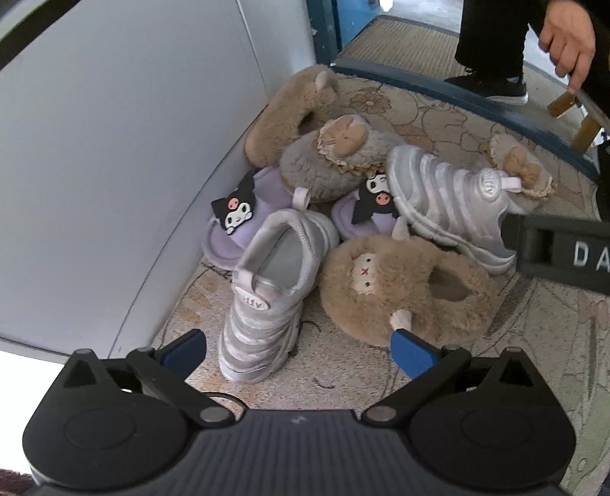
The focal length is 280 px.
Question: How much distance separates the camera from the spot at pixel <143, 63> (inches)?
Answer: Around 7.8 in.

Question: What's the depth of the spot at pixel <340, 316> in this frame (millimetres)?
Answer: Around 299 mm.

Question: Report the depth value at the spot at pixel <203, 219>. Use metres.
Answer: Around 0.398 m.

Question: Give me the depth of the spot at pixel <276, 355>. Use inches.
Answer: Around 12.7 in.

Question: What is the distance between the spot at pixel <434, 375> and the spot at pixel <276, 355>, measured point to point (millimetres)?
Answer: Around 271 mm.

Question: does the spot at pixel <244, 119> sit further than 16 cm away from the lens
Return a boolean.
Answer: True

